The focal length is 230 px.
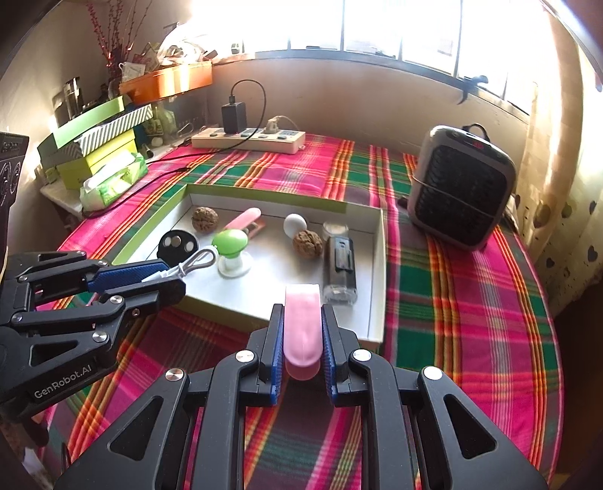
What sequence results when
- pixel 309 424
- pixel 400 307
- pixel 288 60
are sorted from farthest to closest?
1. pixel 288 60
2. pixel 400 307
3. pixel 309 424

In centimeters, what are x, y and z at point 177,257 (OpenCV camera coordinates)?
(-12.1, 0.4, 20.9)

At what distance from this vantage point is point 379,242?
0.705ft

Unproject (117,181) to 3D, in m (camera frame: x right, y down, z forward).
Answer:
(-0.324, -0.126, 0.305)

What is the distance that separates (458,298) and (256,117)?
631mm

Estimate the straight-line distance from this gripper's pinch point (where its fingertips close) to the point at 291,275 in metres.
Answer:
0.09

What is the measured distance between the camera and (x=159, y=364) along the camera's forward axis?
14.8 cm

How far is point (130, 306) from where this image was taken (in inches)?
3.72

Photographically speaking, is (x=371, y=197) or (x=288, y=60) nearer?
(x=371, y=197)

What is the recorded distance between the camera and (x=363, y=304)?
0.628ft

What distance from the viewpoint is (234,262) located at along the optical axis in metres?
0.21

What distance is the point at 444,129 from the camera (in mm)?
186

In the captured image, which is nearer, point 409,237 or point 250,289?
point 250,289

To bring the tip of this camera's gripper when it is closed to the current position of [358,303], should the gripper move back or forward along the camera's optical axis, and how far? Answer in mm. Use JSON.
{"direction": "forward", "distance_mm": 63}

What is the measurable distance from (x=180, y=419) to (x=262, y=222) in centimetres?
21.8

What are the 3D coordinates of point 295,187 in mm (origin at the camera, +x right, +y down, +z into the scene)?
(-6, -92, 322)

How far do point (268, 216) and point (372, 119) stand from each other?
0.41m

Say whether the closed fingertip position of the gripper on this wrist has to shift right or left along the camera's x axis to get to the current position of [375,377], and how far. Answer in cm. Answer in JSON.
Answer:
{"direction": "right", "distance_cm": 2.4}

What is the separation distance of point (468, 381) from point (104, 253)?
430 mm

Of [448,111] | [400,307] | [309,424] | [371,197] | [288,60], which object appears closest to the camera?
[309,424]

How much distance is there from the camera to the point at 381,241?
20.4cm

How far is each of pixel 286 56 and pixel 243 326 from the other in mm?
617

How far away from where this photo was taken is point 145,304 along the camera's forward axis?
10.2 cm

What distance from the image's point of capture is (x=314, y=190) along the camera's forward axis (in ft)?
1.04

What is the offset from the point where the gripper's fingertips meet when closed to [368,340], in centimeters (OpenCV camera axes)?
(4.2, 1.8, 0.5)

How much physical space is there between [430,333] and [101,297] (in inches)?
9.37

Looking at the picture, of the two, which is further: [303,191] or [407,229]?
[303,191]
